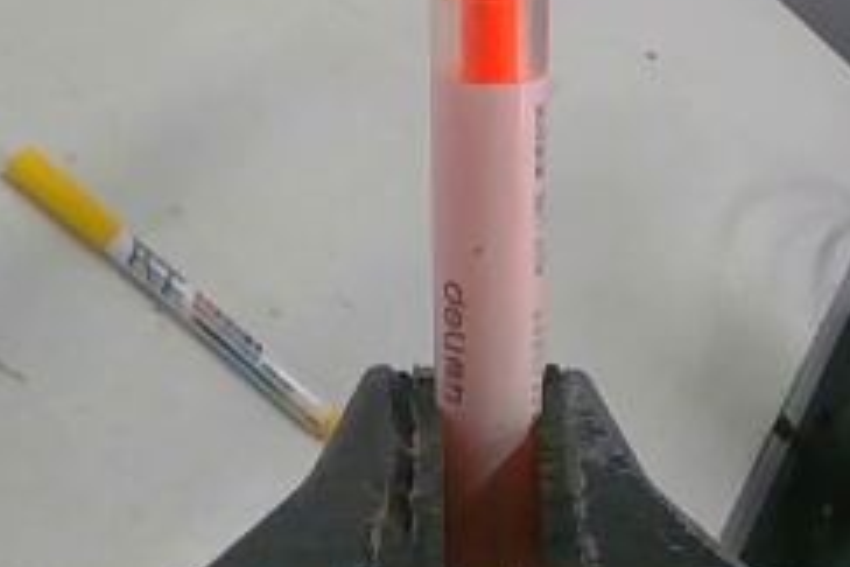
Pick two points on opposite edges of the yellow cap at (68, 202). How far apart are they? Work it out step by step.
Physical span ≈ 4.2 cm
Endpoints: (15, 159), (113, 239)
Span in the image = √((113 - 15)² + (239 - 159)²) = 127 px
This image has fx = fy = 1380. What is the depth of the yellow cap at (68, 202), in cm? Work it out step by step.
Depth = focal length × physical span / span in the image = 1380 × 4.2 / 127 = 45.6 cm
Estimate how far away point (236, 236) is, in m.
0.491
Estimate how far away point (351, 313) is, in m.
0.499
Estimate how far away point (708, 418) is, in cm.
56.6
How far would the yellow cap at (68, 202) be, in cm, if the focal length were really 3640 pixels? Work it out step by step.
Depth = focal length × physical span / span in the image = 3640 × 4.2 / 127 = 120.4 cm
